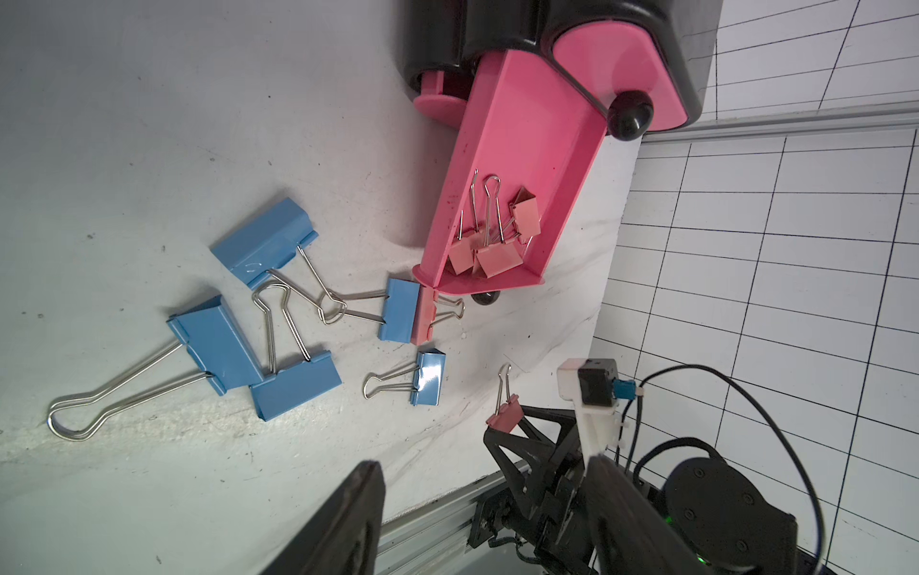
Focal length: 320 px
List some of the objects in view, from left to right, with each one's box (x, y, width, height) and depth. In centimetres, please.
blue binder clip: [47, 295, 215, 146]; 17.8 cm
blue binder clip: [211, 198, 107, 92]; 19.1 cm
blue binder clip: [250, 282, 92, 139]; 21.5 cm
blue binder clip: [271, 269, 150, 74]; 28.2 cm
blue binder clip: [363, 349, 83, 57]; 32.5 cm

